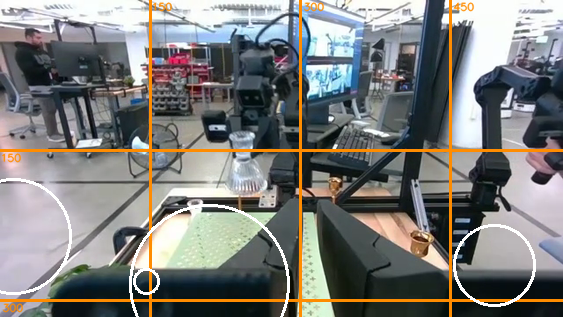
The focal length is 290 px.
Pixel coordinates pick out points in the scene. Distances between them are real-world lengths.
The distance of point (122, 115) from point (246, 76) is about 3.0 m.
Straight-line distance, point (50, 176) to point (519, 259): 3.8 m.
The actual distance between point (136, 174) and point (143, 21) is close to 2.7 m.
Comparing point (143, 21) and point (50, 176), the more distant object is point (143, 21).
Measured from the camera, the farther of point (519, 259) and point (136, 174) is point (136, 174).
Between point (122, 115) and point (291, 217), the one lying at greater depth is point (122, 115).
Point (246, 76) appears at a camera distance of 0.4 m.
